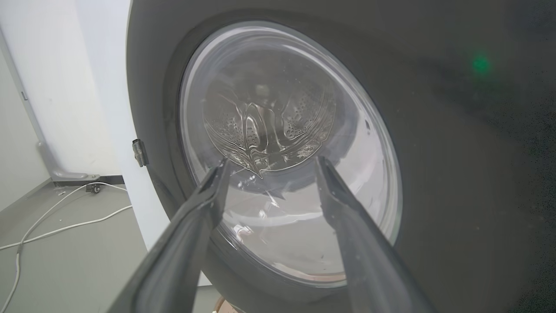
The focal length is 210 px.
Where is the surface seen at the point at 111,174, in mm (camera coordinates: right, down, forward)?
(-813, 120, 1037)

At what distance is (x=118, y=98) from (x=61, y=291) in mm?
652

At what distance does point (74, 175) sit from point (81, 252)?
1.536ft

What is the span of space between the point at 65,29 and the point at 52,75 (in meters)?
0.200

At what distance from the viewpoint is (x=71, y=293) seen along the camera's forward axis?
1.879 feet

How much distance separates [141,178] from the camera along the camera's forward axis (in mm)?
419

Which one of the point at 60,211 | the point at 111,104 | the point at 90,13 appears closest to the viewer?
the point at 90,13

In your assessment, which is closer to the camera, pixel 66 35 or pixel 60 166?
pixel 66 35

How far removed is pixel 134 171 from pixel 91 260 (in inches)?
20.84

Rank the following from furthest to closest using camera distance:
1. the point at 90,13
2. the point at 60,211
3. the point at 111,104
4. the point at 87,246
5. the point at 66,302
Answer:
1. the point at 60,211
2. the point at 87,246
3. the point at 66,302
4. the point at 111,104
5. the point at 90,13

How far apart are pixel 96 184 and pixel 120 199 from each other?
0.538ft

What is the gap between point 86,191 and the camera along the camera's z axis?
973 millimetres

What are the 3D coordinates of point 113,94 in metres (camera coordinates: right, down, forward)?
(-0.273, -0.093, 0.350)

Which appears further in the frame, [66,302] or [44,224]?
[44,224]

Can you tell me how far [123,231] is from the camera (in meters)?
0.793

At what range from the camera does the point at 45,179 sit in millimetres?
958

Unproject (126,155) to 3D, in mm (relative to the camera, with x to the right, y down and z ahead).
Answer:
(-281, 10, 397)

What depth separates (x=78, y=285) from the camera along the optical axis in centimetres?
59.6

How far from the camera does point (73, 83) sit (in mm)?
845

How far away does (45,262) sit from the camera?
65.8cm

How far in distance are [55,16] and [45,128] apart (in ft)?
1.585

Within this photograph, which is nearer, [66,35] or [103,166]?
[66,35]

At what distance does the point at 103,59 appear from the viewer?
1.074 feet
